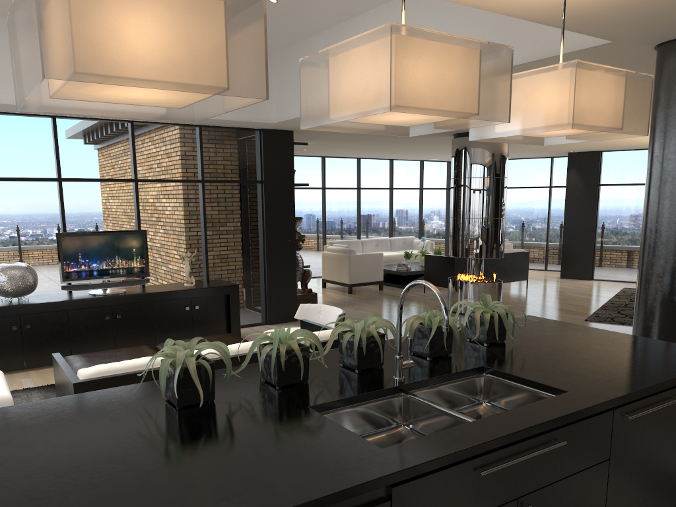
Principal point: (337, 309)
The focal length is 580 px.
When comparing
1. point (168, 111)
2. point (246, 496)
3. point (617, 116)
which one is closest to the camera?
point (246, 496)

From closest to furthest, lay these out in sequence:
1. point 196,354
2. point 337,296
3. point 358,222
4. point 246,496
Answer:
point 246,496 < point 196,354 < point 337,296 < point 358,222

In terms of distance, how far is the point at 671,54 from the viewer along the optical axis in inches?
143

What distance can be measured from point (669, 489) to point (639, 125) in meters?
1.55

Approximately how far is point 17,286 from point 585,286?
402 inches

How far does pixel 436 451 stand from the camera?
1668 millimetres

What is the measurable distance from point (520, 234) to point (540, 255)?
726 millimetres

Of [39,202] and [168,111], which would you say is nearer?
[168,111]

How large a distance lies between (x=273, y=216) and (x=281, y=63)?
204 centimetres

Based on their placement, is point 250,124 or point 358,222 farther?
point 358,222

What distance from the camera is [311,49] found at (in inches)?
256

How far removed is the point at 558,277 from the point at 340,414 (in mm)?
12198

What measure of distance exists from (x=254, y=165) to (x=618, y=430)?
6.74 m

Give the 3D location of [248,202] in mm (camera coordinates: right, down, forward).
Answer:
(-1240, -1474, 8078)

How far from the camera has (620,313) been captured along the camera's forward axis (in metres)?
9.01

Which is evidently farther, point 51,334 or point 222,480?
point 51,334

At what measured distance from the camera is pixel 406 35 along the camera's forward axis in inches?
69.4

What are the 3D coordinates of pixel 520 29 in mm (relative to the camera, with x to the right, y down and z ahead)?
(1315, -2017, 4199)

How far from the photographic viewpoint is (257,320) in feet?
27.6

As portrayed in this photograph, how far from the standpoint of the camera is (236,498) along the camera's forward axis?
4.64ft

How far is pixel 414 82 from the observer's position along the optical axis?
1.81m

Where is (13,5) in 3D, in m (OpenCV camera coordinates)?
(-0.84, -0.79, 1.51)

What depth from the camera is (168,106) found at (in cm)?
183
